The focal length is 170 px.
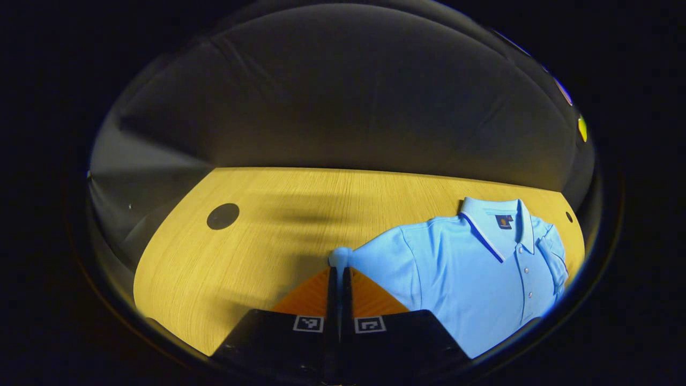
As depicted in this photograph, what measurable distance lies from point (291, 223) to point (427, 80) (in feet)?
0.715

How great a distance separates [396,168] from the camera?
23.4 centimetres

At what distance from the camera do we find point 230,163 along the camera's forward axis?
233 millimetres

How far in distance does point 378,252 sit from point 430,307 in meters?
0.081

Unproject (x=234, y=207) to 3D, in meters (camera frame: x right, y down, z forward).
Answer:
(-0.144, 0.016, 0.188)

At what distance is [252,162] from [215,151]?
0.234 feet

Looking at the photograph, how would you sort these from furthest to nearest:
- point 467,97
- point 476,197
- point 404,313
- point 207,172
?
point 207,172 → point 476,197 → point 467,97 → point 404,313

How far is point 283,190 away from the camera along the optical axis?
8.41 inches

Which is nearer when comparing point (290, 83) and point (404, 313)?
point (404, 313)

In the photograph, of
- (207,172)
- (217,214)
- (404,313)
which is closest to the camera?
(404,313)

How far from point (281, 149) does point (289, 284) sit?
182mm

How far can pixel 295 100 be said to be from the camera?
0.479 ft

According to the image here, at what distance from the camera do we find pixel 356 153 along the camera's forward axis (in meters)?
0.212

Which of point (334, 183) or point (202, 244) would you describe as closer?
point (202, 244)

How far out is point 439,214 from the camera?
0.190 meters

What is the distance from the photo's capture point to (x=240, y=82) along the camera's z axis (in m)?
0.116

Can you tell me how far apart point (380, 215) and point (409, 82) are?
0.162m

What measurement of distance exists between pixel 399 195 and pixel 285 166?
16.7 cm

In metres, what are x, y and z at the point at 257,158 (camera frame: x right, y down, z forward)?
(-0.131, -0.063, 0.225)

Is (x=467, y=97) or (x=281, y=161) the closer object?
(x=467, y=97)

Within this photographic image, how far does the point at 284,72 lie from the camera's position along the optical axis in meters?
0.113

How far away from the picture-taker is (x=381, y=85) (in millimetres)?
128

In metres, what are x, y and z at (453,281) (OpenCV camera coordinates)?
(0.100, 0.090, 0.121)
